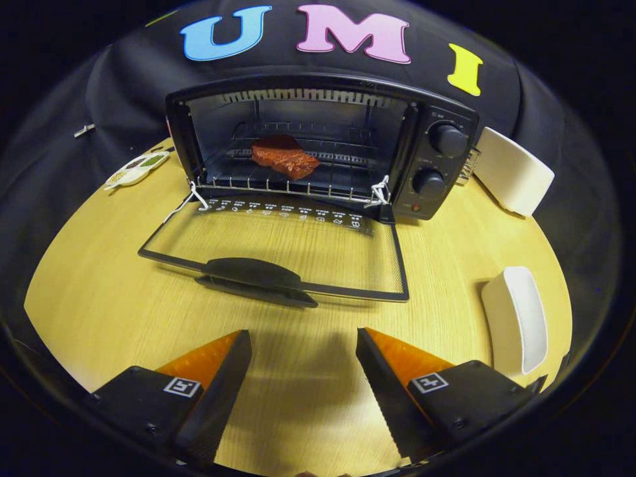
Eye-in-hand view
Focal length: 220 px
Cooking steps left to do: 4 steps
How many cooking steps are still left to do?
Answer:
There are 4 steps left to do.
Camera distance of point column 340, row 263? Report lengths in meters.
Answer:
0.234 m
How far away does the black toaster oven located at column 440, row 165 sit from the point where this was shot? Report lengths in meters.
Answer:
0.197 m
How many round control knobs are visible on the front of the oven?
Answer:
There are two round knobs on the front of the oven.
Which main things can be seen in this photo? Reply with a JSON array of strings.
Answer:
["toaster oven", "reddish-brown piece that looks like meat", "colourful letters", "white containers", "white dish with green on it", "wooden table", "dark cloth", "gripper fingers"]
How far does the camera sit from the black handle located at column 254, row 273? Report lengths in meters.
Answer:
0.163 m
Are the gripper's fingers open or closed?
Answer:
They are open.
